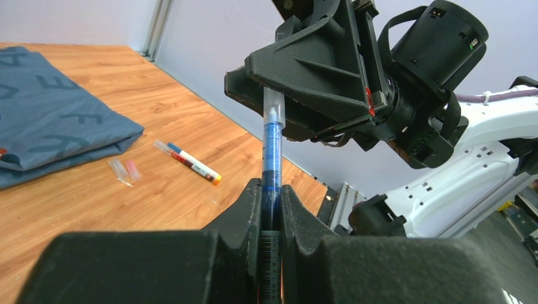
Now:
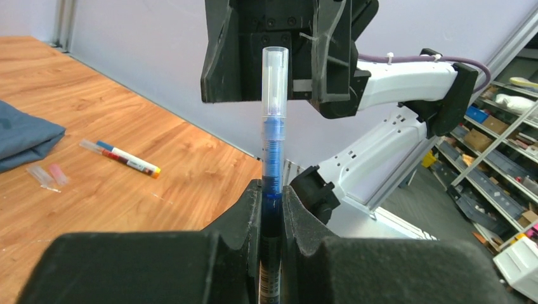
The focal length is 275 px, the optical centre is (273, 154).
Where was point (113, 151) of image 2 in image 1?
[180, 154]
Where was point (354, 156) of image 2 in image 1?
[429, 189]
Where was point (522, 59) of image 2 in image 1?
out of view
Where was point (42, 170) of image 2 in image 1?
[120, 164]
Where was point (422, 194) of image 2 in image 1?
[490, 241]
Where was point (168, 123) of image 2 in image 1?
[232, 133]
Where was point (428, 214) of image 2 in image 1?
[497, 266]
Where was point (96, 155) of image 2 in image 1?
[166, 156]
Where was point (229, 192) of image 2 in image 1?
hidden
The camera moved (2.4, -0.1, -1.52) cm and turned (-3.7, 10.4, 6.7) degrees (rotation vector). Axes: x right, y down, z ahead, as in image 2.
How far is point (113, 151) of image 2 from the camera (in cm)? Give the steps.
Match in image 1: (180, 154)
Lens distortion: small
Corrected for the turn = (180, 154) rotated by (3.7, -10.4, -6.7) degrees = (120, 150)
Parallax in x = 120 − 113 = 7 px, too small to triangulate
Depth by eye ≈ 49.3 cm
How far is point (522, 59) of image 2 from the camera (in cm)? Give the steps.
Match in image 1: out of view, so can't triangulate
Depth by eye ≈ 442.5 cm
